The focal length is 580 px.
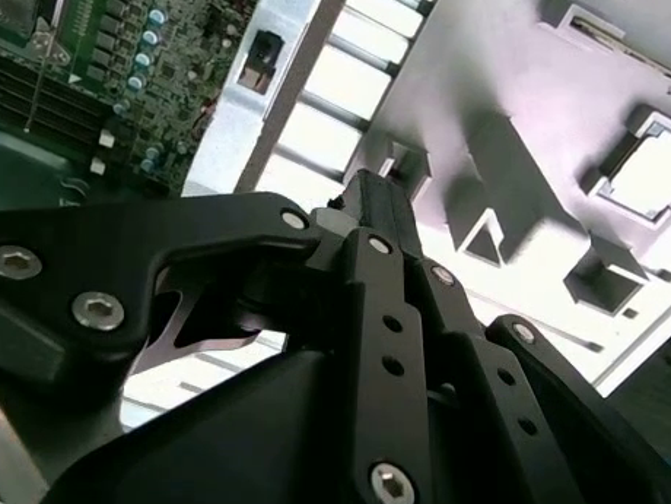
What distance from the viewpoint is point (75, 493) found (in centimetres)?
5.7

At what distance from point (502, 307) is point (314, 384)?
0.39 metres

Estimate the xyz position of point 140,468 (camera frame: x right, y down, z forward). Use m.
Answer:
(-0.021, 0.023, 0.062)

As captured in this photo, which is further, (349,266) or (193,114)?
(193,114)

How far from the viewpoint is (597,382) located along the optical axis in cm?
48.6

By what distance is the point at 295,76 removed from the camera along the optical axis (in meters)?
0.34

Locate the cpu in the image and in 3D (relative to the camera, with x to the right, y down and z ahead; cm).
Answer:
[662,173], at (20.4, -4.9, 35.8)

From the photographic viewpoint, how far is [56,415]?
0.07 m

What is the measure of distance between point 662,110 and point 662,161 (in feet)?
0.10

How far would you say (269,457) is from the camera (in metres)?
0.07

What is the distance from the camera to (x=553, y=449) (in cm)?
8.5

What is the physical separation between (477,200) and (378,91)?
0.305 feet

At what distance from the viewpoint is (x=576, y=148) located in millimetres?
368

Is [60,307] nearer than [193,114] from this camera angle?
Yes

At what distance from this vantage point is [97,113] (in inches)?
13.77

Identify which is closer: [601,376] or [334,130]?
[334,130]

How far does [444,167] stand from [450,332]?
0.929 ft

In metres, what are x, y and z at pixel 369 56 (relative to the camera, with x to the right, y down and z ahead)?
(0.021, -0.118, 0.346)
